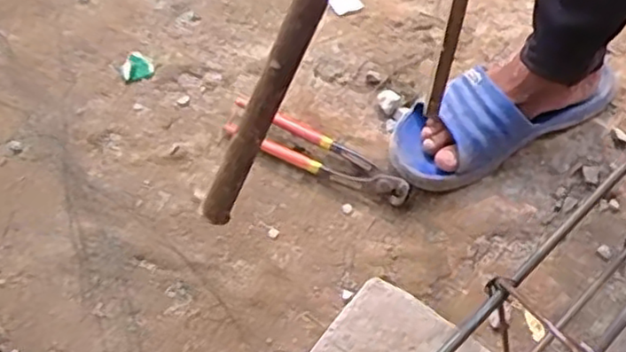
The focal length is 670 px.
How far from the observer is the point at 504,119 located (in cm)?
68.7

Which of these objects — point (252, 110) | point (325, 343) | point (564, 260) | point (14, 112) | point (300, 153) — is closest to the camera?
point (252, 110)

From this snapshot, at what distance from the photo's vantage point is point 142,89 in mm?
835

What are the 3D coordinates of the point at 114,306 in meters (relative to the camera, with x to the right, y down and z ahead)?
(-0.191, 0.132, 0.701)

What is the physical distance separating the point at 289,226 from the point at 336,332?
6.99 inches

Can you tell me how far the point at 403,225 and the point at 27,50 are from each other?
492 millimetres

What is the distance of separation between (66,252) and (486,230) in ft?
1.426

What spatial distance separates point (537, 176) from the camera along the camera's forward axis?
2.350ft

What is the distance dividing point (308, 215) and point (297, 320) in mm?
117

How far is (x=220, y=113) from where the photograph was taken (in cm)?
80.0

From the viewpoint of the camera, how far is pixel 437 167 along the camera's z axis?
2.321 feet

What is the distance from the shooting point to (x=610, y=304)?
2.085 ft

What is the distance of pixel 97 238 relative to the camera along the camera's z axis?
740 mm

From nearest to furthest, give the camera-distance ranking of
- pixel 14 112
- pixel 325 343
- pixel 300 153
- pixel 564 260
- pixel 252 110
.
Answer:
pixel 252 110, pixel 325 343, pixel 564 260, pixel 300 153, pixel 14 112

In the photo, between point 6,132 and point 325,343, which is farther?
point 6,132

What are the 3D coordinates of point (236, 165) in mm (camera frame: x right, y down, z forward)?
(-55, -7, 534)

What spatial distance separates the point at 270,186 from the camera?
75.3cm

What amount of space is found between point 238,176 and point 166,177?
0.803 ft

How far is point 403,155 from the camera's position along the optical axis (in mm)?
711

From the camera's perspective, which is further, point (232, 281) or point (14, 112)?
point (14, 112)

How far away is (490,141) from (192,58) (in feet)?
1.227

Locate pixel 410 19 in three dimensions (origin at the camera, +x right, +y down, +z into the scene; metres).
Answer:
(0.126, -0.194, 0.847)
